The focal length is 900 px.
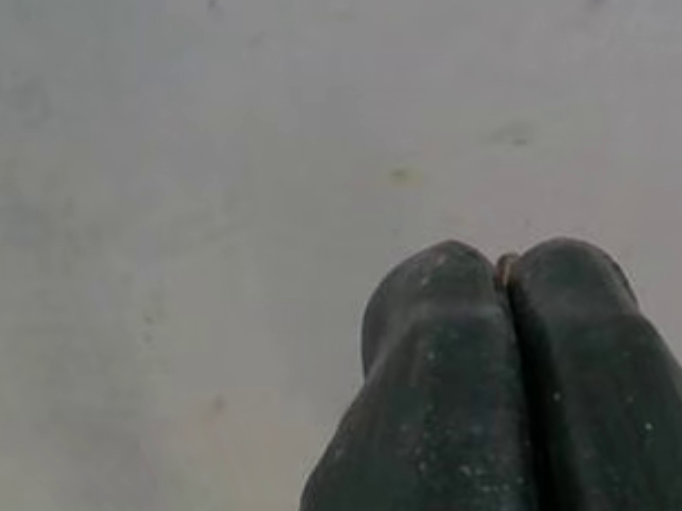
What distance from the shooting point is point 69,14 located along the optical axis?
0.547m

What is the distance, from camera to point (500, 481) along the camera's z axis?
6.1 centimetres

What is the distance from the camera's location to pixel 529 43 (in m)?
0.485

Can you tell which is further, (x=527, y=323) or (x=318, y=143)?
(x=318, y=143)

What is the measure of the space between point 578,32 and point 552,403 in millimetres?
442

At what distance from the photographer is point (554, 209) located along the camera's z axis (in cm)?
53.7

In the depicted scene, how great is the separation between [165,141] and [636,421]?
53.8cm

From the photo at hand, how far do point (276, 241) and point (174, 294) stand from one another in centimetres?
9.5

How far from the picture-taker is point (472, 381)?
0.225 ft

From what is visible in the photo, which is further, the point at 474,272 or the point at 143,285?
the point at 143,285

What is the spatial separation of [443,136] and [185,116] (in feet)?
0.529

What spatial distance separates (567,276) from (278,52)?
18.08 inches

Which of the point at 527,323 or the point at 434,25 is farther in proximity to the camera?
the point at 434,25

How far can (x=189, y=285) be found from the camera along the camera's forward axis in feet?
2.096

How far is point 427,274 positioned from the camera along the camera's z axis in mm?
87

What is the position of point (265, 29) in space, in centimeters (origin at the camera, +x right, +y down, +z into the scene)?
(-4.4, -13.0, 52.1)

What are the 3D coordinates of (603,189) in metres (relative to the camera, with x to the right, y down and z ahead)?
(0.155, -0.039, 0.523)

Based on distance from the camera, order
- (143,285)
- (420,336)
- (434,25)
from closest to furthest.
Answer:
(420,336) → (434,25) → (143,285)

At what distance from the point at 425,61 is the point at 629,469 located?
0.463m

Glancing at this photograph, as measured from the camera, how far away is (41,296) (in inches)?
26.64

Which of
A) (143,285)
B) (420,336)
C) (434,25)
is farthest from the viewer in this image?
(143,285)

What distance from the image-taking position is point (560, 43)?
0.481 meters

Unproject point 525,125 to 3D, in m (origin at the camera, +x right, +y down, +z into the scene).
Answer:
(0.106, -0.076, 0.512)
